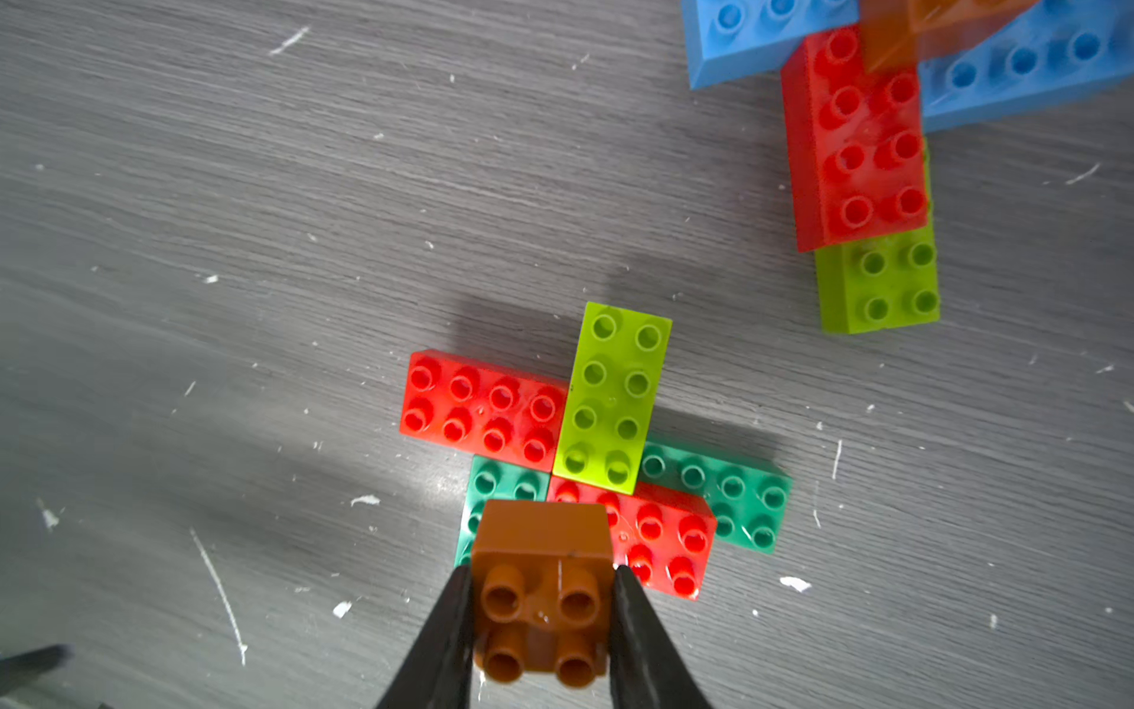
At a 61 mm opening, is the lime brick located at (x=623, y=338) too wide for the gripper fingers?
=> No
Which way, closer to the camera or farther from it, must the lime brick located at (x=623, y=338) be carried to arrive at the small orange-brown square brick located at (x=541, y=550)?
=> closer
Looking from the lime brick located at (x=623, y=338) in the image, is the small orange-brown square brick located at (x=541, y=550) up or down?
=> down
